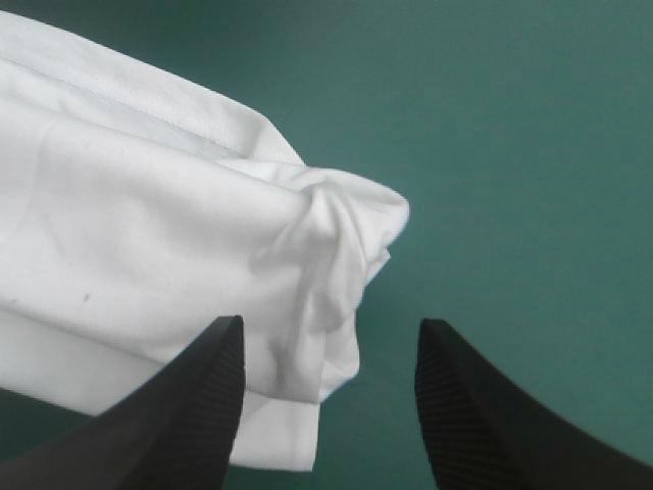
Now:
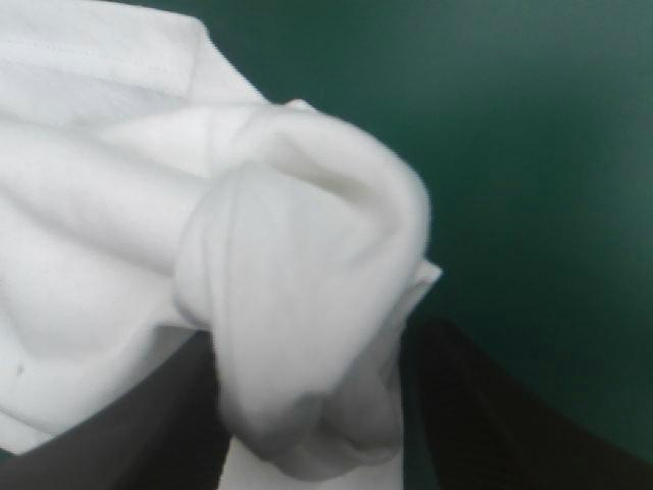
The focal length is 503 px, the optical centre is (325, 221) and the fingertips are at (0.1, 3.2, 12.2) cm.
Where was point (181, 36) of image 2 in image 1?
[238, 114]
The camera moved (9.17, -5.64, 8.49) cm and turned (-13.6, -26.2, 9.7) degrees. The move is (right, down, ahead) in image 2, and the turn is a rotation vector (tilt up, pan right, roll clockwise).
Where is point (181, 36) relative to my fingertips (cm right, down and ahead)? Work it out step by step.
Match in image 1: (238, 114)
Lens distortion: small
Without the rotation = (238, 114) rotated by (13.6, 26.2, -9.7) degrees = (445, -27)
Shift in x = 445 - 181 = 264 px
Pixels from centre = 445 - 325 = 120 px
Depth = (focal length * move right - pixels from centre * move ahead) / shift = (503 * 9.17 - 120 * 8.49) / 264 = (4612.51 - 1018.8) / 264 = 3593.71 / 264 = 13.6 cm
Right of the camera = (x - centre x) * depth / focal length = (181 - 325) * 13.6 / 503 = -3.9 cm
Down from the camera = (y - centre y) * depth / focal length = (36 - 221) * 13.6 / 503 = -5.0 cm
From the fingertips = (right, down, depth) - fingertips = (-3.9, -5.0, 13.6) - (0.1, 3.2, 12.2) = (-4.0, -8.2, 1.4) cm
If I closed now, would that point be between the fingertips? no
